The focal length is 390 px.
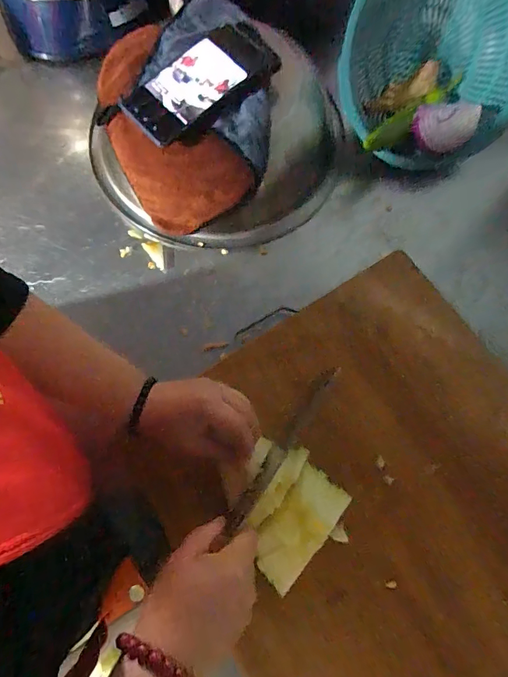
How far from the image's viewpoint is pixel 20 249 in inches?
20.56

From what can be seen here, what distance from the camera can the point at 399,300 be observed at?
47.4cm

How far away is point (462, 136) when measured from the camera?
52.9 cm

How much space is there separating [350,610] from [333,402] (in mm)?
220

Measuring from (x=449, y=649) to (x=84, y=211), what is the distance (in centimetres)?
67.8

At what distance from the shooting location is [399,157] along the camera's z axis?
0.542m

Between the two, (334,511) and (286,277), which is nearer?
(334,511)

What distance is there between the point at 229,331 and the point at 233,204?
0.161m

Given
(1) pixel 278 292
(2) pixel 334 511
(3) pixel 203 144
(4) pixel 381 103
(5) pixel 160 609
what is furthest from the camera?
(4) pixel 381 103

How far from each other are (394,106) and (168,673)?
694 millimetres

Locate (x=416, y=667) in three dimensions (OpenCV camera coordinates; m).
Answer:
(0.165, 0.335, 0.393)

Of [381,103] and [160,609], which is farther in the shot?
[381,103]

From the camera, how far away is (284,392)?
18.94 inches

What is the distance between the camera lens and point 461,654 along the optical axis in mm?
392

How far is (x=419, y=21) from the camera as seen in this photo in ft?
1.724

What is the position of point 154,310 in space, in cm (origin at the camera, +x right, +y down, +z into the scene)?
(-12.9, -3.6, 50.0)

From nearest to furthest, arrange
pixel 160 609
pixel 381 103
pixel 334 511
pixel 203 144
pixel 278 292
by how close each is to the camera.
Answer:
pixel 160 609 → pixel 334 511 → pixel 203 144 → pixel 278 292 → pixel 381 103

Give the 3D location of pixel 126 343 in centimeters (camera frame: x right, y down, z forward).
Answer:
(-15.8, 0.6, 47.6)

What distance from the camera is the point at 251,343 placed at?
19.19 inches

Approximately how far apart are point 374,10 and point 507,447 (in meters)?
0.552

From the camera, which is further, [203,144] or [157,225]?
[157,225]

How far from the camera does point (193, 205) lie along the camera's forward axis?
48.9 centimetres

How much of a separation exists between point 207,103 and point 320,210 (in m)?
0.200
